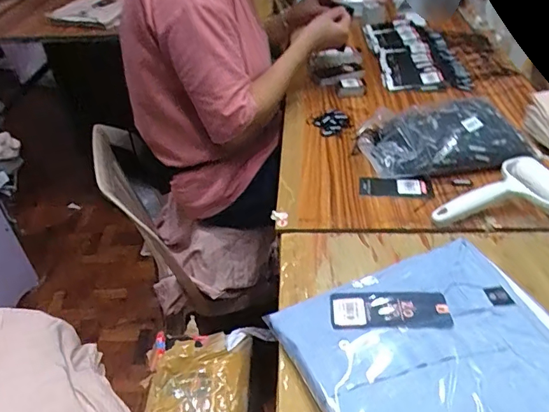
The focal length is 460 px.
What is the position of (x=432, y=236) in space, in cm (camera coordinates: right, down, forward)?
(20.5, 4.0, 60.0)

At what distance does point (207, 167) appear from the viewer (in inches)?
36.45

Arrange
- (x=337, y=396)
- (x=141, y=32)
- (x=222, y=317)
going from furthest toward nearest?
(x=222, y=317), (x=141, y=32), (x=337, y=396)

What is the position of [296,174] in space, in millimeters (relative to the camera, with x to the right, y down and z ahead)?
(36, -51, 745)

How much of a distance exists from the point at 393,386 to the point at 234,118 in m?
0.521

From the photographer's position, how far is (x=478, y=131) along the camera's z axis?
28.15 inches

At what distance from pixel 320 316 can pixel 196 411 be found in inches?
21.37

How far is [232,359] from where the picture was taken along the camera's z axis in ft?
3.189

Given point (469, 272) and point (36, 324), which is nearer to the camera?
point (469, 272)

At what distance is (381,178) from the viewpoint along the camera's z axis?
2.302 ft

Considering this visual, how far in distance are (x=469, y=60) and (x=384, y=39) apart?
0.208 m

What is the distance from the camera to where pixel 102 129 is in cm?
106.4

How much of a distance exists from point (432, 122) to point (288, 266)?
37.4 centimetres

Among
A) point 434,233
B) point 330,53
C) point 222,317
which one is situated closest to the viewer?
point 434,233

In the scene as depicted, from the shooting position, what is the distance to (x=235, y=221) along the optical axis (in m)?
1.004

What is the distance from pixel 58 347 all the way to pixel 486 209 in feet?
2.733

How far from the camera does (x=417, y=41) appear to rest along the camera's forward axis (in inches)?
43.70

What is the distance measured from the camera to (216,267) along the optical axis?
1046mm

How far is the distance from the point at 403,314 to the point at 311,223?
0.211 m

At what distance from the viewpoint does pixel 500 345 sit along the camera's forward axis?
1.467 feet

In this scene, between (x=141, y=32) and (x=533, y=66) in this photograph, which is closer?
(x=141, y=32)

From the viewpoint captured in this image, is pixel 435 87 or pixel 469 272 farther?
pixel 435 87

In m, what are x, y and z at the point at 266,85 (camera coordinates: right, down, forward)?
(-0.014, -0.216, 0.831)
